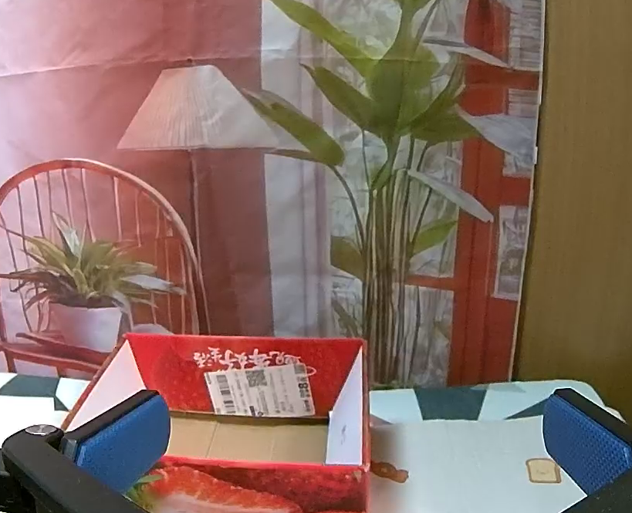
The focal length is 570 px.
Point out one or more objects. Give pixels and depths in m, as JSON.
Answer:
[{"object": "box", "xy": [261, 491], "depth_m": 0.488}]

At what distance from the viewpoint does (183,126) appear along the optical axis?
0.800m

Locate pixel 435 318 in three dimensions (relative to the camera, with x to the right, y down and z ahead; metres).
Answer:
(0.184, 0.097, 0.878)

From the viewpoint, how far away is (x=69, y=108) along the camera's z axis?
801 mm

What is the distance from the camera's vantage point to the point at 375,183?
0.814 meters

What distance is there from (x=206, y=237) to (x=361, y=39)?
0.370 meters

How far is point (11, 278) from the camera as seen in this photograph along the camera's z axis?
3.023 ft

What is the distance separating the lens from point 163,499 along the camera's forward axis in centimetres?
50.3

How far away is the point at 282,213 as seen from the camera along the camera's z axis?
84.3cm

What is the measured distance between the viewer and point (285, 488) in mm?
484

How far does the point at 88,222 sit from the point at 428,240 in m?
0.529

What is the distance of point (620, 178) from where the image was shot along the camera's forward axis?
2.313ft

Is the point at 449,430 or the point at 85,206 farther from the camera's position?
the point at 85,206

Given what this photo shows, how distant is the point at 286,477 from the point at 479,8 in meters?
0.624

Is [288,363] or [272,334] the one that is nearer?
[288,363]

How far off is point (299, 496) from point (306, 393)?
221 millimetres

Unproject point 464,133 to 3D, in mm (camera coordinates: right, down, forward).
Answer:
(206, -172, 773)

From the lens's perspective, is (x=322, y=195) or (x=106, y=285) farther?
(x=106, y=285)
